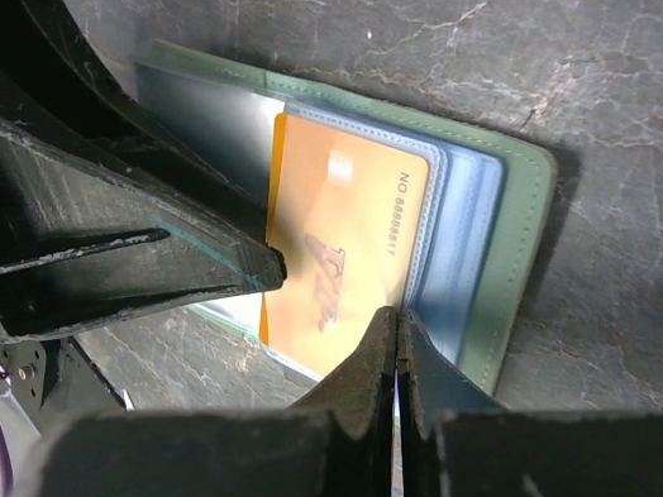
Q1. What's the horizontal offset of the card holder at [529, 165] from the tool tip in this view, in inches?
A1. right by 1.4 inches

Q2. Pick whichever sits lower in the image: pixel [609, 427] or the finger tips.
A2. pixel [609, 427]

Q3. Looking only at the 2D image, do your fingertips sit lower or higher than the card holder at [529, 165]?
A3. lower

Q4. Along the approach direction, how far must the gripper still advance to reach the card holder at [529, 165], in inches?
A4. roughly 0.7 inches

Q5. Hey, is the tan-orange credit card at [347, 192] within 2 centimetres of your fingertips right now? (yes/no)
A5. no

